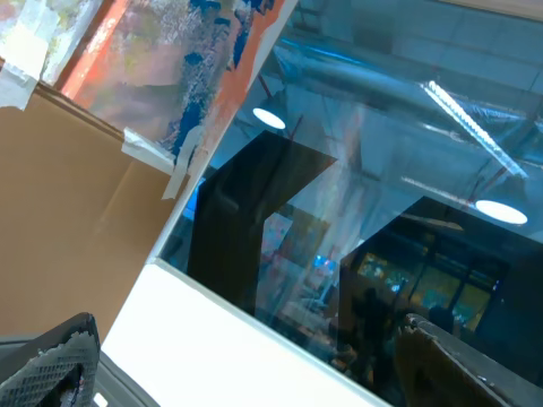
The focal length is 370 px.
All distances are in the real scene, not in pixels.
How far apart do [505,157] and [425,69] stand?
0.848 ft

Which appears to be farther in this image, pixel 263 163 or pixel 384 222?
pixel 263 163

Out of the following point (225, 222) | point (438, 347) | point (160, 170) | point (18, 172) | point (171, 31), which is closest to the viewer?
point (438, 347)

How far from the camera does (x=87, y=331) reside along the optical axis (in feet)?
0.30

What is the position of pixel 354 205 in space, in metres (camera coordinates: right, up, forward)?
(0.187, -0.004, 0.854)

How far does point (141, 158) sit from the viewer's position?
735mm

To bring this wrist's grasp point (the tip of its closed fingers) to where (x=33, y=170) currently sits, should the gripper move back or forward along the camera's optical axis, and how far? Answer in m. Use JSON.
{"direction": "forward", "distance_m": 0.439}

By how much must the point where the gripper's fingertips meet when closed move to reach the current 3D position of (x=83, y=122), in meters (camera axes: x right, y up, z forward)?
(-0.301, 0.167, 0.484)

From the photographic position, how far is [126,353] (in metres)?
0.88

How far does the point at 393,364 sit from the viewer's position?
0.78 metres

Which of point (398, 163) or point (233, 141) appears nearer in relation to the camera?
point (398, 163)

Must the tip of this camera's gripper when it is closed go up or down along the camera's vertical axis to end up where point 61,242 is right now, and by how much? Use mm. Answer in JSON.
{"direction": "down", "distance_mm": 37}

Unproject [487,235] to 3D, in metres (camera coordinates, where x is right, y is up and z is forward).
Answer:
(0.436, -0.066, 0.776)

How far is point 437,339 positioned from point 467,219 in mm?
800

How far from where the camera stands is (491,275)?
763mm

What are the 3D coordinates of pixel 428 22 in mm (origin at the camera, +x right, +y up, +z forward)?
(363, 423, 879)

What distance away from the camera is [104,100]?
1.968 feet

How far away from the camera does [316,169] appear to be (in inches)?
35.16

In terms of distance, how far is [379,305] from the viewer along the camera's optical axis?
80.3 cm

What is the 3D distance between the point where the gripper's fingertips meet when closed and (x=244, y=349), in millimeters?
810

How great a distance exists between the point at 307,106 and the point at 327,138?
0.10 m

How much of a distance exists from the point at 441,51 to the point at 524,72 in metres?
0.17

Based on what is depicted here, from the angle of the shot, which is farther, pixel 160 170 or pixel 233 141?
pixel 233 141

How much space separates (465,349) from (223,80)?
0.87m

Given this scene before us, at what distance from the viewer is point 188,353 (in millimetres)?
858

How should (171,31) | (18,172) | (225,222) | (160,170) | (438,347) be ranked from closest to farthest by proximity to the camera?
1. (438,347)
2. (18,172)
3. (171,31)
4. (160,170)
5. (225,222)

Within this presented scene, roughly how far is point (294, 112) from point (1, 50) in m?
0.64
